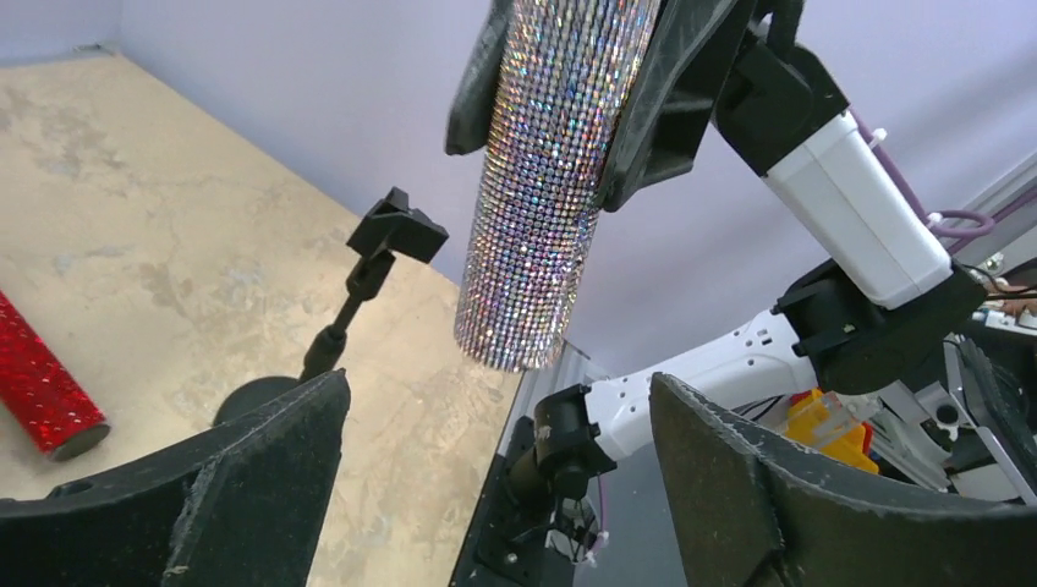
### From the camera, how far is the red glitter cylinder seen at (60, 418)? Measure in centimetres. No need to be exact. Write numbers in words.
Thirty-seven centimetres.

